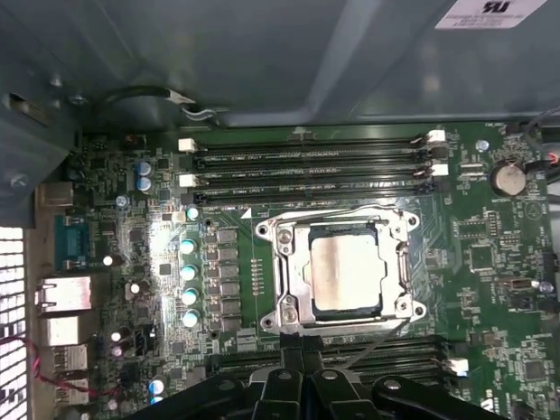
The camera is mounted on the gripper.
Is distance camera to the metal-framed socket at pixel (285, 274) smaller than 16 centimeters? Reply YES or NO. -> NO
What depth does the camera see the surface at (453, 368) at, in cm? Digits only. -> 20.7
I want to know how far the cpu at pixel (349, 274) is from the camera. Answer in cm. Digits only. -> 21.5
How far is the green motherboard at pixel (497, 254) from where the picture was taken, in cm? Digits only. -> 23.3
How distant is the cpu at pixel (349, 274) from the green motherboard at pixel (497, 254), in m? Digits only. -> 0.104
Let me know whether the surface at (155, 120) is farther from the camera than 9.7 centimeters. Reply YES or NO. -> YES
